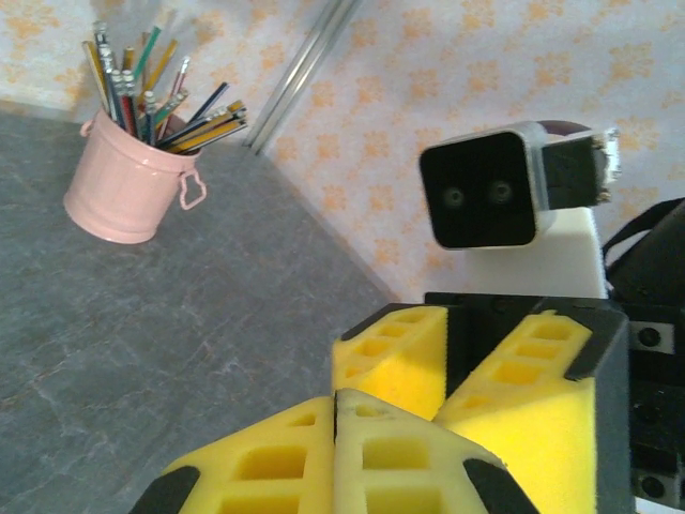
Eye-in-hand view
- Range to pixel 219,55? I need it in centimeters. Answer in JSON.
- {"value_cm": 63.9}
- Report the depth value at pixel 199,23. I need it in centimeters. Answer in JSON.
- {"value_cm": 57.5}
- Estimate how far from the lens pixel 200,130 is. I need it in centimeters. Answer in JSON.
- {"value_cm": 38.0}
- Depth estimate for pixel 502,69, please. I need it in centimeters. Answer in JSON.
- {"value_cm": 62.3}
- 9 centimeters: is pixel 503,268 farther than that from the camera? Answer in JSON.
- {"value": true}
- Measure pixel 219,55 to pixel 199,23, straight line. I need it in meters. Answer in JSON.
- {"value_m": 0.066}
